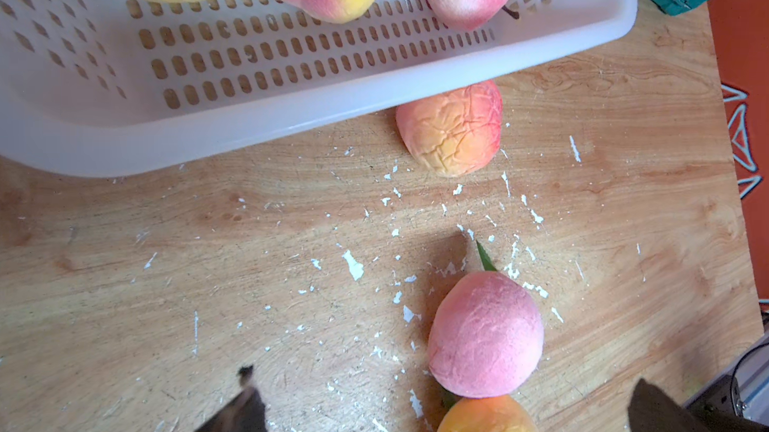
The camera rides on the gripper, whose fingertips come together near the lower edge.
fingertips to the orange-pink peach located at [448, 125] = 15.9 cm
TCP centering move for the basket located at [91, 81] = left by 14.2 cm / up by 6.5 cm
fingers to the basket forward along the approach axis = 8.9 cm
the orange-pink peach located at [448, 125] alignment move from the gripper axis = right by 0.9 cm / up by 3.1 cm
